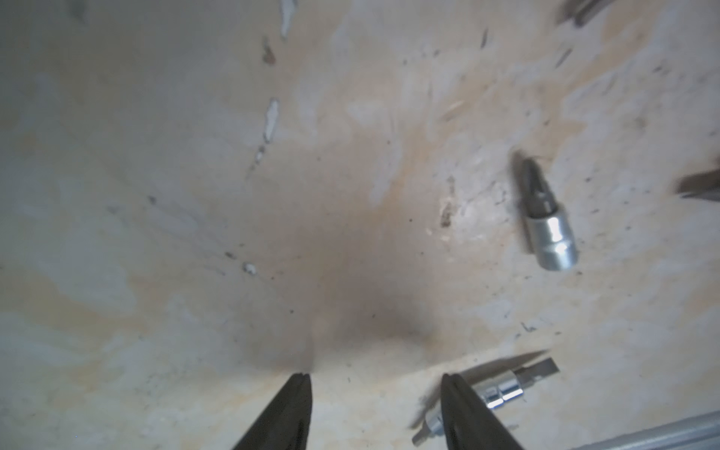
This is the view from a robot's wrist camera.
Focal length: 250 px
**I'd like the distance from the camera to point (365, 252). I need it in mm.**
78 mm

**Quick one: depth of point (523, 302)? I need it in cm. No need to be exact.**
9 cm

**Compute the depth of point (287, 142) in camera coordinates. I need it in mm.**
64 mm

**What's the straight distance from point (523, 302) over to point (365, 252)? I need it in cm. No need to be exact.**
6 cm

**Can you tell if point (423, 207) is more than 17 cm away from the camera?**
No

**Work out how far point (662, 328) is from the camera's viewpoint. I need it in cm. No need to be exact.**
10 cm

